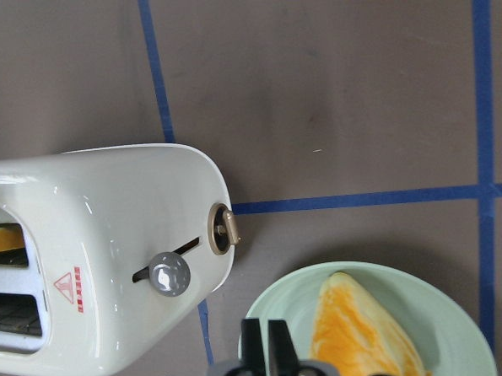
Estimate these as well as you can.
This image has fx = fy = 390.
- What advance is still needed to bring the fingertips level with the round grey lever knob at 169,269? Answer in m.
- 0.049 meters
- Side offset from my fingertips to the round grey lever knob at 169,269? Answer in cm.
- Left: 4.6 centimeters
